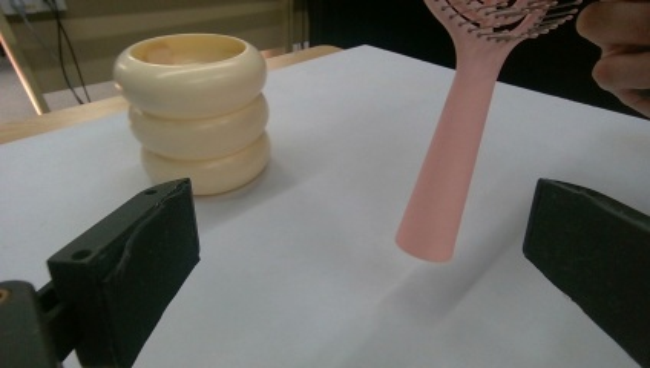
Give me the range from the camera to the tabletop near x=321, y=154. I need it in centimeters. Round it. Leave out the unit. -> 31
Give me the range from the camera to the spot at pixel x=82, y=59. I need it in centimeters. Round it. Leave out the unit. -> 124
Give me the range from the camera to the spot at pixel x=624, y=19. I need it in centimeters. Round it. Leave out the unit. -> 16
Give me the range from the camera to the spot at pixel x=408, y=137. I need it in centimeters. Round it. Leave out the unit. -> 34
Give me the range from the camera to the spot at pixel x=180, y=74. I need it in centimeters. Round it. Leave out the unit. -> 20
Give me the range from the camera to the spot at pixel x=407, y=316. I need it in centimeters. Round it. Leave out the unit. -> 18
